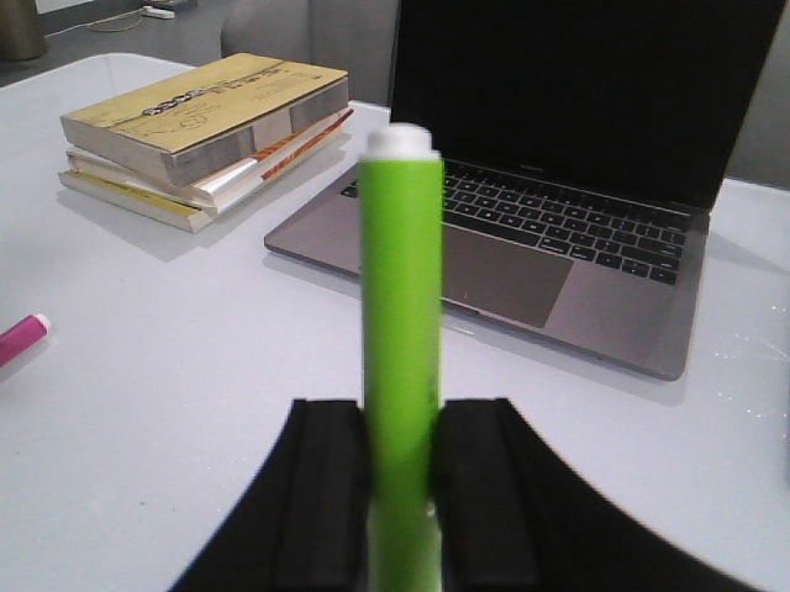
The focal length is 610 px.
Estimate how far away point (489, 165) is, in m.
0.565
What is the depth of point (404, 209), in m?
0.096
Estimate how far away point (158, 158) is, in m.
0.457
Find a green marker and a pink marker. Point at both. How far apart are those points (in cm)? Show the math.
Green marker: at (401, 173), depth ~ 9.4 cm
Pink marker: at (33, 326), depth ~ 37.6 cm
Offset in the image plane ~ 22.5 cm
Depth offset = 37.6 - 9.4 = 28.2 cm
Straight-line distance = sqrt(offset in the image plane**2 + depth offset**2) = sqrt(22.5**2 + 28.2**2) = 36.1 cm
